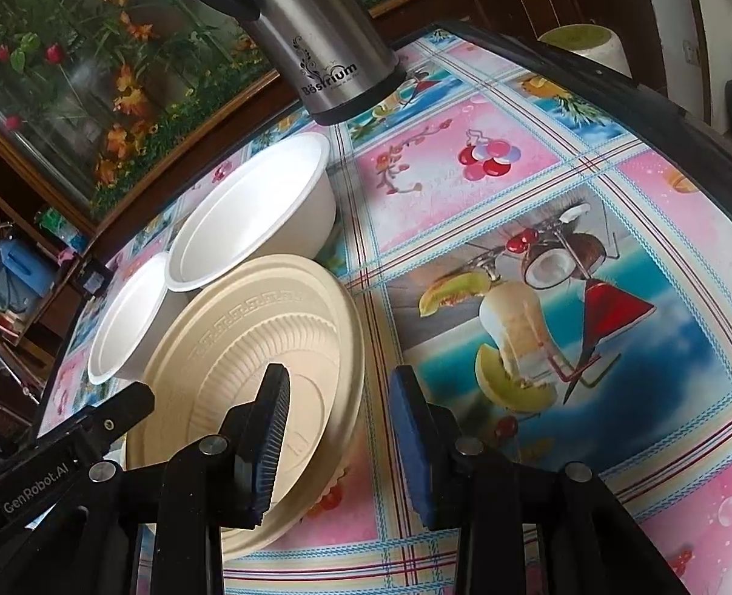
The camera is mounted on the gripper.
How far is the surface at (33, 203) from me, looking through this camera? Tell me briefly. Around 111.5 centimetres.
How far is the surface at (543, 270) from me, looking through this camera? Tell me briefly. Around 15.3 centimetres.
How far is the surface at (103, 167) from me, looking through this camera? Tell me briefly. Around 112.0 centimetres.
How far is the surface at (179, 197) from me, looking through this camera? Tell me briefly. Around 57.6 centimetres.
